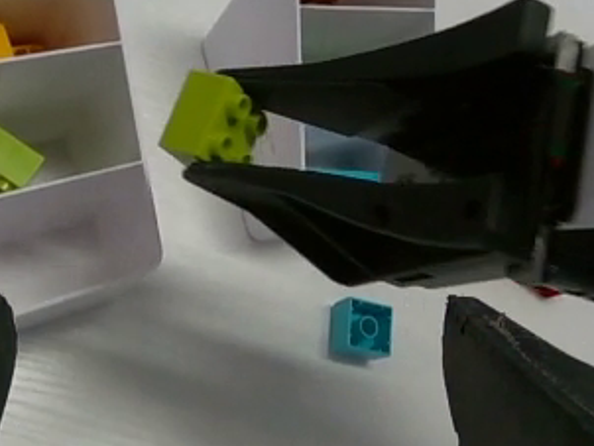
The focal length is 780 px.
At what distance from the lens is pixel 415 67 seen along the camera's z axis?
0.259 meters

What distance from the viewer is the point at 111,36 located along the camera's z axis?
0.348 m

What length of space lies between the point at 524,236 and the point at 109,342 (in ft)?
0.855

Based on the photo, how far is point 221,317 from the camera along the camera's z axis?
45.2 cm

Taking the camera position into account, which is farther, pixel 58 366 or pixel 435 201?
pixel 58 366

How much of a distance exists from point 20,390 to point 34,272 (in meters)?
0.062

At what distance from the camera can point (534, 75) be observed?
0.244 m

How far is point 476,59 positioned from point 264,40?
20.4cm

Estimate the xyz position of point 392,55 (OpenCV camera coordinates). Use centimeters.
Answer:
(3.2, -5.7, 26.5)

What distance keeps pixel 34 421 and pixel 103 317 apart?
0.065 m

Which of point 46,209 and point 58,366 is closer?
point 46,209

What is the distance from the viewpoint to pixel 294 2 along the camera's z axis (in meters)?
0.400

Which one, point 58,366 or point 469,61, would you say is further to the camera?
point 58,366

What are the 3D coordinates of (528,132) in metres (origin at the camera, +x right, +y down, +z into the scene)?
(0.071, -0.028, 0.241)

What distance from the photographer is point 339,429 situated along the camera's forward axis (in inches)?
18.44

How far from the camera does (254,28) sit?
43.9 cm

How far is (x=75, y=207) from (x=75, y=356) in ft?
0.269

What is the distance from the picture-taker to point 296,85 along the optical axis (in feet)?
0.909

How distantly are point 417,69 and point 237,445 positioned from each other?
25.9 centimetres

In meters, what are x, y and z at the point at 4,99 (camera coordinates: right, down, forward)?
(-0.135, -0.057, 0.349)

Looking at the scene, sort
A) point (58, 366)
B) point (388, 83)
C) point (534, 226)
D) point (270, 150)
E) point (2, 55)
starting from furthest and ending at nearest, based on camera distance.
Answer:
1. point (270, 150)
2. point (58, 366)
3. point (2, 55)
4. point (388, 83)
5. point (534, 226)

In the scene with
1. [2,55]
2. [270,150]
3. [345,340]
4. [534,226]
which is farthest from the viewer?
[345,340]

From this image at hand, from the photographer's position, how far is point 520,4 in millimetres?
240
